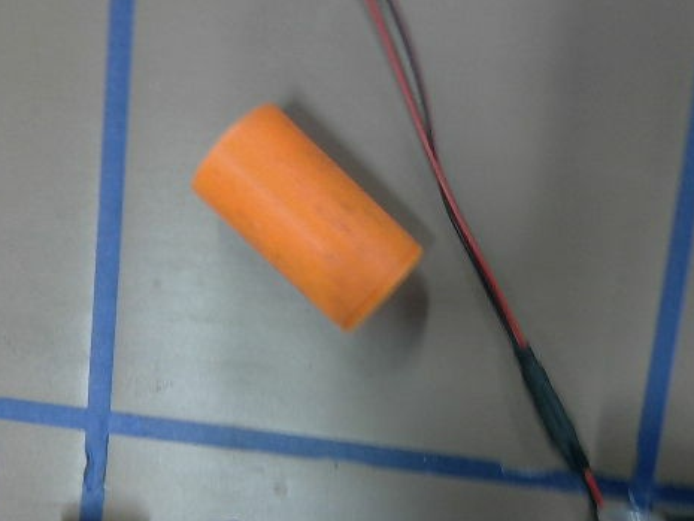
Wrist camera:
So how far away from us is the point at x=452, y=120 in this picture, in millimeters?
Somewhere near 285 mm.
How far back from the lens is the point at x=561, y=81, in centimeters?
It's roughly 28.1 cm from the lens.
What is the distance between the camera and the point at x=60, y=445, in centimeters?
Roughly 30.8 cm.
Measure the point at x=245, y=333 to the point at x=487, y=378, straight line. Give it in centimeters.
I get 10.6 cm.
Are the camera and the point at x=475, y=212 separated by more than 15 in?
No
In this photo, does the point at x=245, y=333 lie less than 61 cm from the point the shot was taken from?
Yes
